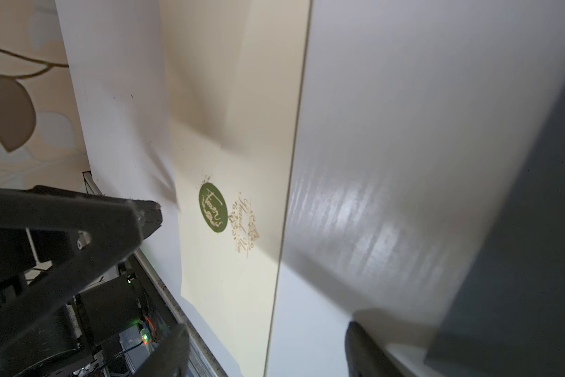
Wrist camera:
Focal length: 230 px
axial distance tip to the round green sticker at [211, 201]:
0.073 m
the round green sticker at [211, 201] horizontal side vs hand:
left
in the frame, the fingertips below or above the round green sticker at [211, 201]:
below
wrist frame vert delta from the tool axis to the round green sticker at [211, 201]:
0.023 m up
